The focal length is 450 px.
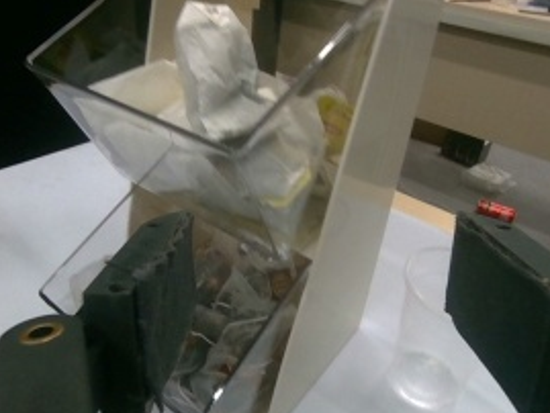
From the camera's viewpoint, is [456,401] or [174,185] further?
[456,401]

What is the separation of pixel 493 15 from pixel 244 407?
146.8 cm

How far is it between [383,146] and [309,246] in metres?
0.065

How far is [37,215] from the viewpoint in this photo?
0.439 meters

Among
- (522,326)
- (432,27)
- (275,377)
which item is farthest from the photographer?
(275,377)

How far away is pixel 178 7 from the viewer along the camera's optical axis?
25.6 cm

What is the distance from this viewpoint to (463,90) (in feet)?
4.964

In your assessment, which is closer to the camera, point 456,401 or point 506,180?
point 456,401

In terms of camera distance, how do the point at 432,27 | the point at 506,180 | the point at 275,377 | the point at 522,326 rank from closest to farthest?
the point at 522,326
the point at 432,27
the point at 275,377
the point at 506,180

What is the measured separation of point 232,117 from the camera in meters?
0.170

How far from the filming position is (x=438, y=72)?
153.7 centimetres

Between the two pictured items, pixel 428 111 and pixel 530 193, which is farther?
pixel 530 193

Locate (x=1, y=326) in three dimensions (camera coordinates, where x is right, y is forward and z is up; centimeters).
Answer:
(-20.1, 32.5, -8.8)

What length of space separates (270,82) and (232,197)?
74 mm

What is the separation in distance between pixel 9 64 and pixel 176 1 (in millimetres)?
720

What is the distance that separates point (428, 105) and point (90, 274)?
5.107 feet

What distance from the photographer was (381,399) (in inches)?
11.65

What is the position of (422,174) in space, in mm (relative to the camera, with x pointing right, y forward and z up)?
(650, 1947, 139)

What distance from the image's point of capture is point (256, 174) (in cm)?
18.1

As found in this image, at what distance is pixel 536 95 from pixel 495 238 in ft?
5.101

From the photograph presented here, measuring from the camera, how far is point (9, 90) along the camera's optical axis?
0.832 m

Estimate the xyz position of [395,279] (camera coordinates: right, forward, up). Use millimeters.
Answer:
(109, 399, -66)

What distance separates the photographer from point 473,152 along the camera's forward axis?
2025mm
